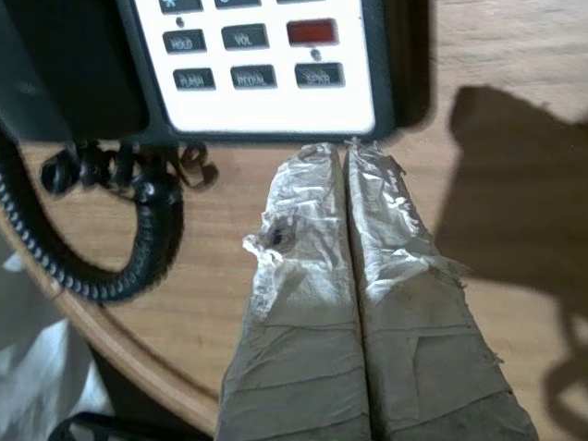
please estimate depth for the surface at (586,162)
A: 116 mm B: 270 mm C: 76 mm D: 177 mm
D: 177 mm
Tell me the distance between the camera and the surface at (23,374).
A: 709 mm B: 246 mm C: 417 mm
A: 709 mm
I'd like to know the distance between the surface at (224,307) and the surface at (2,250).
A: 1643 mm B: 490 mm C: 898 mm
B: 490 mm
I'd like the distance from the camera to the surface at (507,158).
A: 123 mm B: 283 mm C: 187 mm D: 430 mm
C: 187 mm
